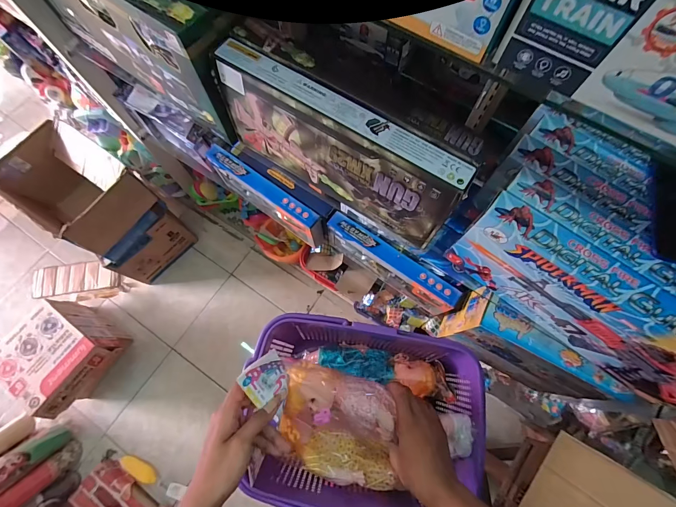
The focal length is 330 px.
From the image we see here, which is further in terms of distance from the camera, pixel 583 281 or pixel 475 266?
pixel 475 266

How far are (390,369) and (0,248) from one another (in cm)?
185.6

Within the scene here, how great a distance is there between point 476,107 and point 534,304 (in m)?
0.382

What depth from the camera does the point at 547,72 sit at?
9.15 inches

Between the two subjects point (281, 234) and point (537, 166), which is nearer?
point (537, 166)

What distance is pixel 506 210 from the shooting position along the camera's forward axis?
17.21 inches

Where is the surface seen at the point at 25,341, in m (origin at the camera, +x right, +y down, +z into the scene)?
(-1.044, 0.295, 1.093)

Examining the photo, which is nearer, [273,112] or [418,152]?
[418,152]

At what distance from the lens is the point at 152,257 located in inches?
52.58

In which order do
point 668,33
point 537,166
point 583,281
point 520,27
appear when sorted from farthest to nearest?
point 537,166 → point 583,281 → point 520,27 → point 668,33

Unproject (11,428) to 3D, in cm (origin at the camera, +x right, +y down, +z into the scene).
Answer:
(-116.9, 62.5, 117.0)

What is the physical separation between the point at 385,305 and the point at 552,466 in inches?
31.91

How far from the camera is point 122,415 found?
1293 millimetres

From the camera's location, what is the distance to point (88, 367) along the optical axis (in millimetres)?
1102

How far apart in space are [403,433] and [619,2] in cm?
50.4

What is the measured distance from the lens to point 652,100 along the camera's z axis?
0.692ft

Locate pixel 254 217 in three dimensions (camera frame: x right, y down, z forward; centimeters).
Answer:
(-33.5, -14.4, 131.0)

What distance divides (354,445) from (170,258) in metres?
1.176

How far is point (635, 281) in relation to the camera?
40.5 cm

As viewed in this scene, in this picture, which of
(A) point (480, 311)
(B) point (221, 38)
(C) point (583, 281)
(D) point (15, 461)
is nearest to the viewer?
(C) point (583, 281)

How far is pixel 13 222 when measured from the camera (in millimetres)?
1488

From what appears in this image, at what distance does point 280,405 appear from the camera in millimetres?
460

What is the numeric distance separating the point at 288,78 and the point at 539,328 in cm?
59.5
